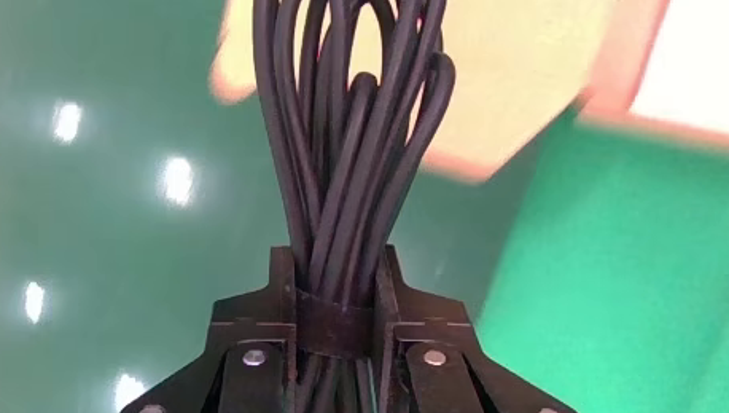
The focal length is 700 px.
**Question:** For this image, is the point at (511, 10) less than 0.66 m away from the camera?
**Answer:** yes

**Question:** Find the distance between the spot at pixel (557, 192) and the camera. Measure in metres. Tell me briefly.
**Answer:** 0.355 m, roughly.

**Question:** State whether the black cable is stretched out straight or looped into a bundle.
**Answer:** looped into a bundle

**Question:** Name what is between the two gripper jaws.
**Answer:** a bundle of black cable

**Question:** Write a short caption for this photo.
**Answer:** Gripper holding a bundled black cable

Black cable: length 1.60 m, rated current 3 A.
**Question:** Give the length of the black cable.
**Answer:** 1.60 m

